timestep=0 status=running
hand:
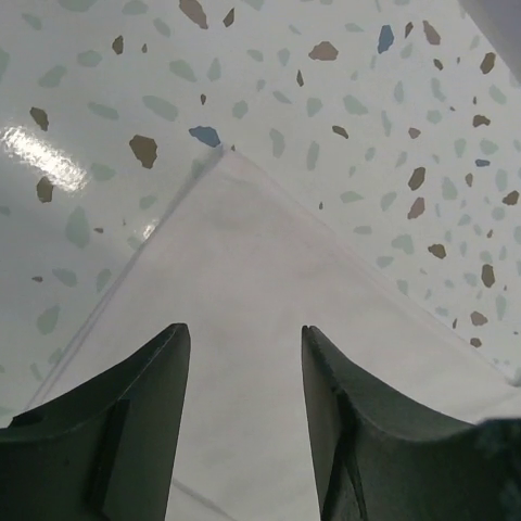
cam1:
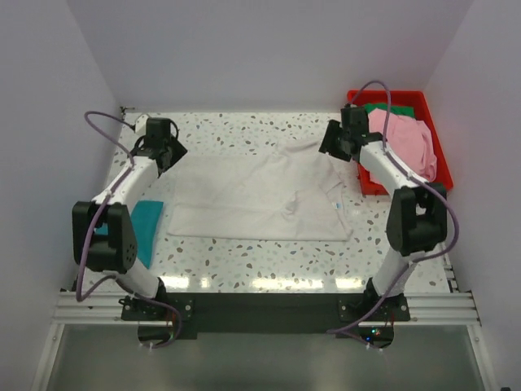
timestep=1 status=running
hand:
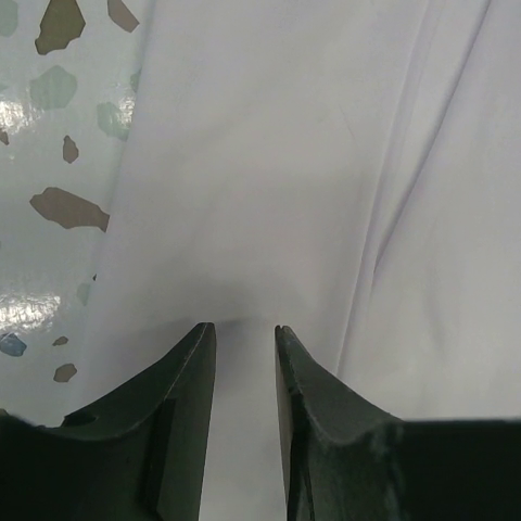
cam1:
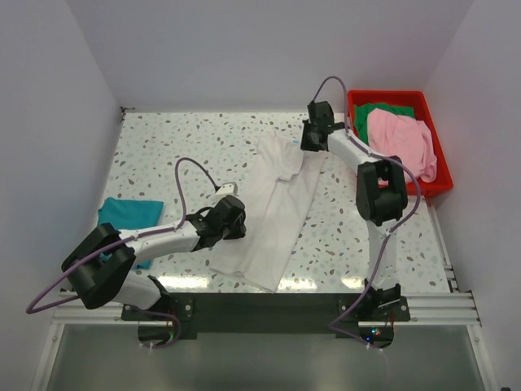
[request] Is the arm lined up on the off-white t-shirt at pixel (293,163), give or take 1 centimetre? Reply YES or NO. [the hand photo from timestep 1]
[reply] NO
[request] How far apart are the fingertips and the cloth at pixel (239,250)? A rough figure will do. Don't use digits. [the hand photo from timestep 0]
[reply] Thirteen centimetres
